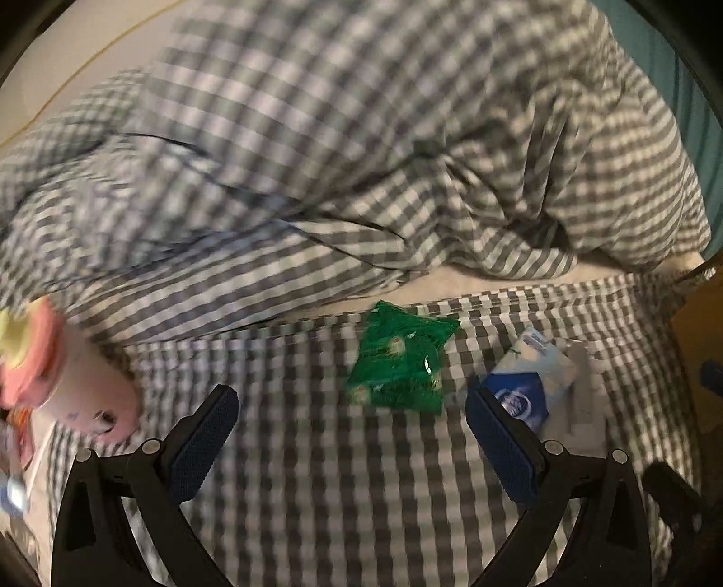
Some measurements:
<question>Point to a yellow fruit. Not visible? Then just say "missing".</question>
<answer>missing</answer>
<question>Find a checked sheet and give the pixel. Not visible? Then just say "missing".</question>
<answer><316, 496></answer>
<question>From the camera, how far is the point at <267, 500>?</question>
<answer>147 millimeters</answer>
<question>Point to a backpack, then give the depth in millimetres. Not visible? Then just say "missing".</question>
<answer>missing</answer>
<question>Compute the depth of the green packet in camera coordinates. Not visible? Then just say "missing".</question>
<answer>185 millimeters</answer>
<question>Find out if the blue tissue pack is farther than 90 millimeters from the camera
Not visible? Then just say "missing".</question>
<answer>yes</answer>
<question>Give the depth of the point at <269, 407> relative to the camera.</question>
<answer>184 millimeters</answer>
